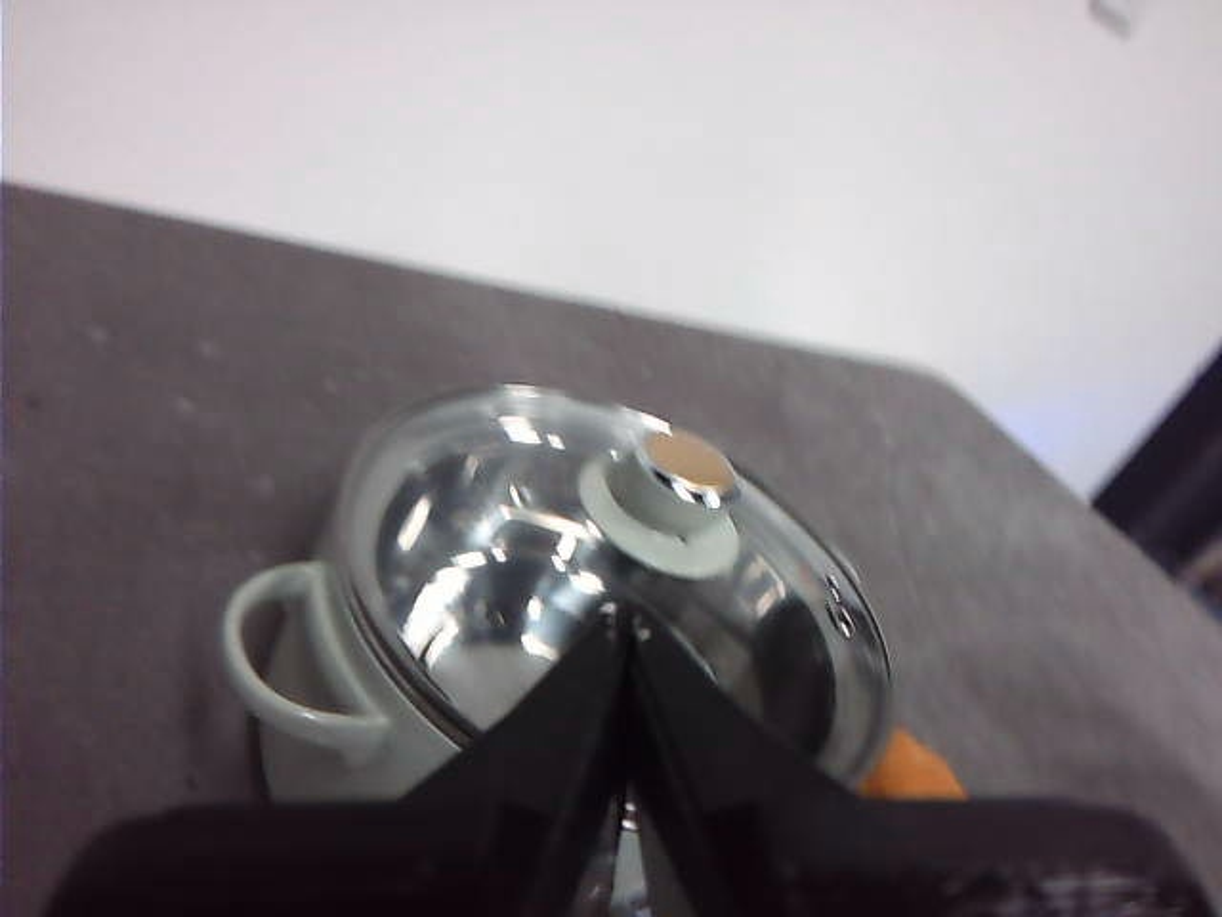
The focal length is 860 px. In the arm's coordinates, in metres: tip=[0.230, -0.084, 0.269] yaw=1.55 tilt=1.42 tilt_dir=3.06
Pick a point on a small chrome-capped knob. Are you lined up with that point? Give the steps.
Small chrome-capped knob: pixel (659, 501)
Spot straight below the gripper: below the image
Offset right in the image ≈ 0.043 m
Offset up in the image ≈ 0.164 m
Image right, in the arm's axes = (cos(yaw), sin(yaw)) = (cos(1.55), sin(1.55)) = (0.021, 1.000)
Image up, in the arm's axes = (-sin(yaw), cos(yaw)) = (-1.000, 0.021)
Move = offset right × image right + offset up × image up = 0.043 × (0.021, 1.000) + 0.164 × (-1.000, 0.021) = (-0.163, 0.046) m
Target = tip + move = (0.230, -0.084) + (-0.163, 0.046) = (0.067, -0.038) m
Distance to move = √((-0.163)² + 0.046²) = 0.169 m
Lined up (within 0.02 m)? 0.169 ≥ 0.02, so no
